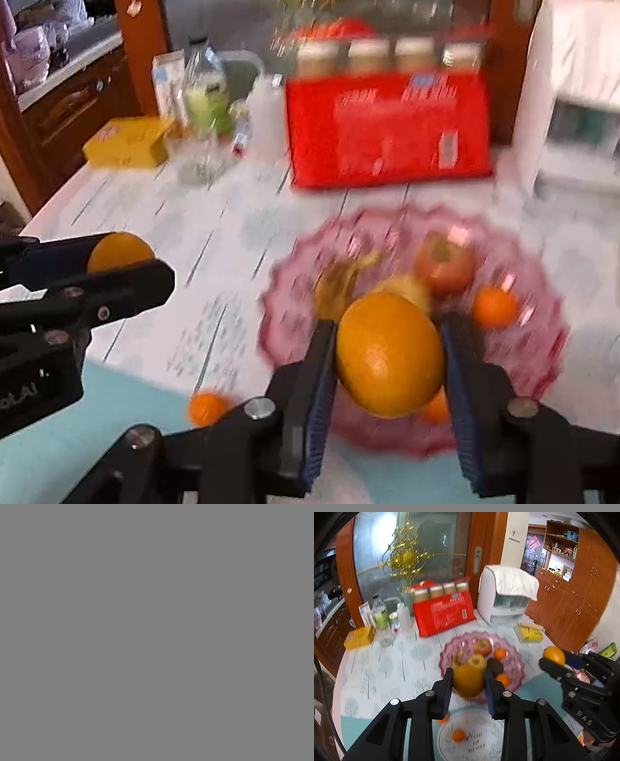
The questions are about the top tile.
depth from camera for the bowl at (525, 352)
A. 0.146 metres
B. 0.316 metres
B.
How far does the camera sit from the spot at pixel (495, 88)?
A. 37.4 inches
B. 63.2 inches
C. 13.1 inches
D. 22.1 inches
D.
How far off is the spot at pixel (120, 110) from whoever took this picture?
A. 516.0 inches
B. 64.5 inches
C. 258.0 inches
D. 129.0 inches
B.
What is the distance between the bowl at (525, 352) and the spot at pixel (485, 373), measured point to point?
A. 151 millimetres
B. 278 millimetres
B.
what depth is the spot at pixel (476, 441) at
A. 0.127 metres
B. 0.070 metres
B.
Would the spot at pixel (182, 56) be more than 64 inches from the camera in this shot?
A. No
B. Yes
A.
